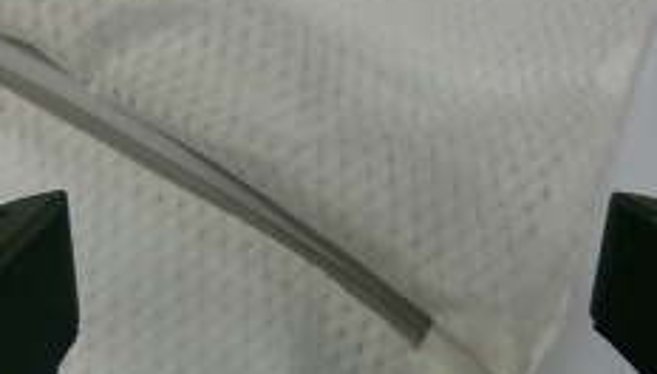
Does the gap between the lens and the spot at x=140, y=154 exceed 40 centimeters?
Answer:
no
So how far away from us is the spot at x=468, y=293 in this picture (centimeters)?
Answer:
17.5 centimeters
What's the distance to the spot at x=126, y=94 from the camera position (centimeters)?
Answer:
18.1 centimeters
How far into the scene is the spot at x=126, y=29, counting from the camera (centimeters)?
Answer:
18.2 centimeters
